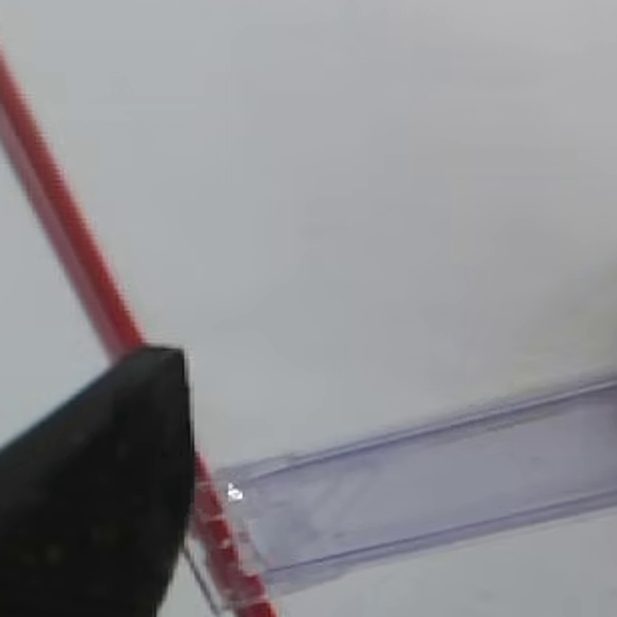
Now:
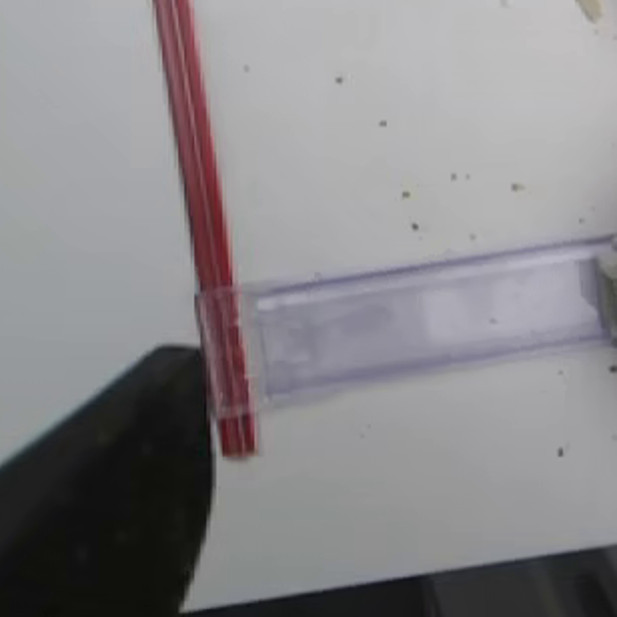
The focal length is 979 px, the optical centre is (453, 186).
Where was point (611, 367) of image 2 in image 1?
out of view
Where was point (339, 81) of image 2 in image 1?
out of view
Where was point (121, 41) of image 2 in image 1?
out of view
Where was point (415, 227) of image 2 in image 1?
out of view
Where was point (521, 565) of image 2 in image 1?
out of view
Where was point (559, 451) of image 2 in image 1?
out of view
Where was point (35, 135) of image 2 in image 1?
out of view
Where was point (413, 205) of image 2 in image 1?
out of view
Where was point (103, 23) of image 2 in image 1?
out of view
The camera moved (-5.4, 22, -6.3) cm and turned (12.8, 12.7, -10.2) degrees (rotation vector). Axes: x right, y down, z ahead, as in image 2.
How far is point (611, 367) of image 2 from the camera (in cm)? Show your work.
In image 1: out of view, so can't triangulate
Depth ≈ 31.0 cm
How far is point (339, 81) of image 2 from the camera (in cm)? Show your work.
In image 1: out of view, so can't triangulate
Depth ≈ 29.5 cm
